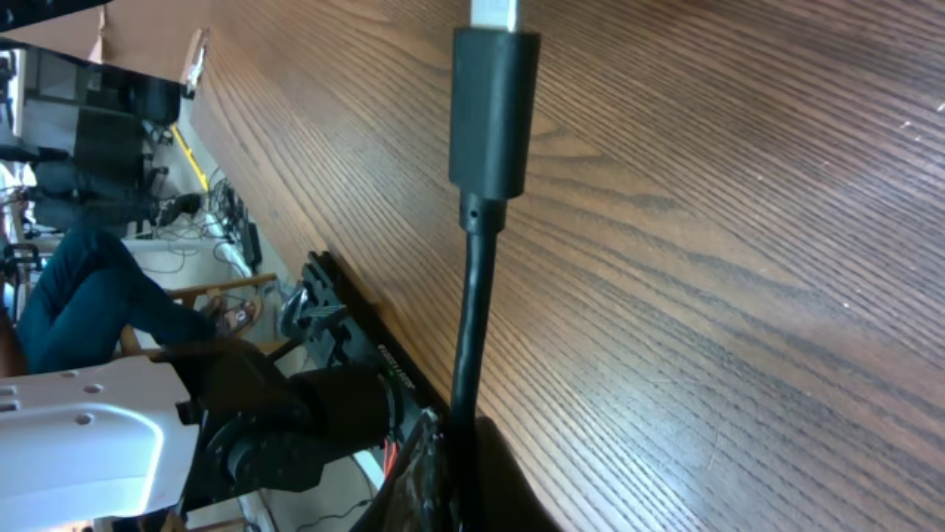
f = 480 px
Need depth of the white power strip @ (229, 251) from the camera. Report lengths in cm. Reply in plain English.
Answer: 250.0 centimetres from the camera.
